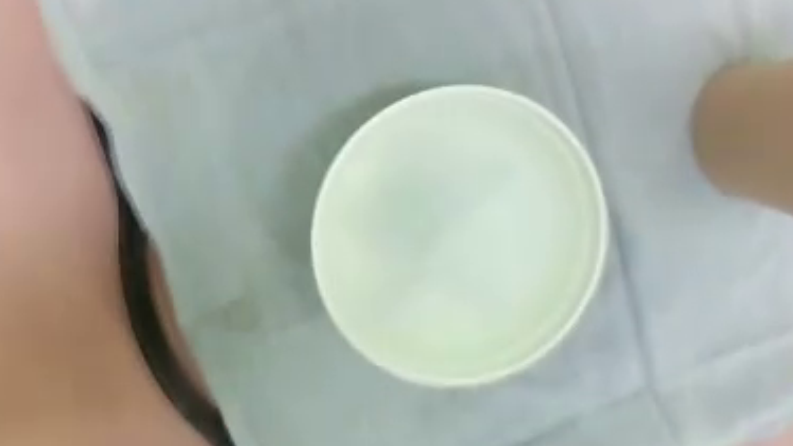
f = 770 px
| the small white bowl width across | 11.5 centimetres |
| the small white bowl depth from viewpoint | 28.4 centimetres |
